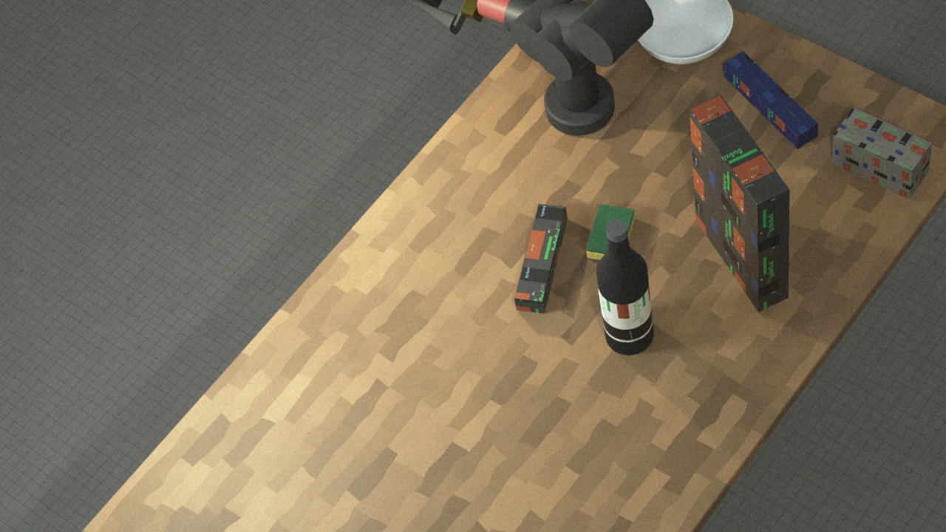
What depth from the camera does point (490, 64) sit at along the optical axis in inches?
167.89

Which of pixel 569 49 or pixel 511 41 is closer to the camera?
pixel 569 49

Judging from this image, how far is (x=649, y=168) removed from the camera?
126.67 inches

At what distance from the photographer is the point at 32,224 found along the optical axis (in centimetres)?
418.8

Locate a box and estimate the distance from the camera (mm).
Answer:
(740, 202), 2868 mm

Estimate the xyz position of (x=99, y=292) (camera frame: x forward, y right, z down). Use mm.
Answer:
(4070, -778, 56)

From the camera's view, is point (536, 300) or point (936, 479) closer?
point (536, 300)

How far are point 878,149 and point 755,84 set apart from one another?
258 mm

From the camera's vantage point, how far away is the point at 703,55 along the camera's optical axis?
3.26 meters

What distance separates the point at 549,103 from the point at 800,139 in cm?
41.9

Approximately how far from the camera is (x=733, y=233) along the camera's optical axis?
297.6 centimetres

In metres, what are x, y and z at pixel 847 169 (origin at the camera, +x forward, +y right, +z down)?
(3.163, 0.605, -0.156)

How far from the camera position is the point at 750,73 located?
3251 mm

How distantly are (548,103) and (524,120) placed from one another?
5.7 cm

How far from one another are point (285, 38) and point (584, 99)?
132.2cm

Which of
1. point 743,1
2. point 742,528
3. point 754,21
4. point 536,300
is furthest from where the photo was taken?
point 743,1

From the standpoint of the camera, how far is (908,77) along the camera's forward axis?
13.457 ft

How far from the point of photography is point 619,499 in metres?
2.90
